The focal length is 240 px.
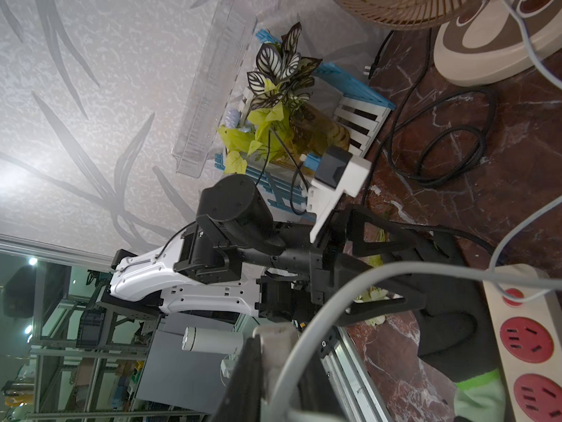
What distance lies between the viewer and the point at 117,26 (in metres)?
0.512

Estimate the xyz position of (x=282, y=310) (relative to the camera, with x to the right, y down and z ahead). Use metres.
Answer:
(0.003, 0.189, 0.480)

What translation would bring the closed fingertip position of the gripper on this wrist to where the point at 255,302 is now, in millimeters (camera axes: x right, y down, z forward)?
(-51, 119, 377)

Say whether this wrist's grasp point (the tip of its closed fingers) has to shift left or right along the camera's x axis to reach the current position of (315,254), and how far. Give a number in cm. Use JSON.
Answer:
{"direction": "right", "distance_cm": 3.4}

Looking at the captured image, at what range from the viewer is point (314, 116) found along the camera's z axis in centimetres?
57.1

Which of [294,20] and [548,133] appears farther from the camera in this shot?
[294,20]

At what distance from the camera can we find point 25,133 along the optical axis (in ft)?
1.801

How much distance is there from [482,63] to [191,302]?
591mm

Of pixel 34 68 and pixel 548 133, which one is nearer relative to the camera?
pixel 548 133

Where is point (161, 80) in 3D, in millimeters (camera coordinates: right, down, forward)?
(-291, -294, 571)

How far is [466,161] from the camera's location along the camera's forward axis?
33.6 cm

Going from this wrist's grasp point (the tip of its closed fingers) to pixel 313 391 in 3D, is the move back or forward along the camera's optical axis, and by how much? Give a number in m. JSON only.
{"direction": "back", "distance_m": 0.029}

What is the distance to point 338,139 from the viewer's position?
0.608 metres

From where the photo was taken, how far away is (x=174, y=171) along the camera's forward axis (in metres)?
0.665

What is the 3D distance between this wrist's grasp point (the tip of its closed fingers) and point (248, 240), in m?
0.164

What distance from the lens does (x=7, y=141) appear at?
546 mm

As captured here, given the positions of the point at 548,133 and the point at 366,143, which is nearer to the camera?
the point at 548,133

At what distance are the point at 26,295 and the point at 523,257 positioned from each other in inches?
122.93

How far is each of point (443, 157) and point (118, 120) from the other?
0.707 m

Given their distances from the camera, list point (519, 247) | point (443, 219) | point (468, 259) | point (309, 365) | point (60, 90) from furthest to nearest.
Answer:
1. point (60, 90)
2. point (443, 219)
3. point (468, 259)
4. point (519, 247)
5. point (309, 365)

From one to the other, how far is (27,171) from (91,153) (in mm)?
156

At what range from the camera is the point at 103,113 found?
1.872ft

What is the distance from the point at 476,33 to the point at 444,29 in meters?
0.077

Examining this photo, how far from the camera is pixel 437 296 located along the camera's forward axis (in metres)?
0.323

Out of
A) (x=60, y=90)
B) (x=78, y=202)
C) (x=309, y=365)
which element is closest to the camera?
(x=309, y=365)

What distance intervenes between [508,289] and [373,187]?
28.5cm

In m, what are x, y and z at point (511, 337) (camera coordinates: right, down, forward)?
(0.228, 0.117, 0.238)
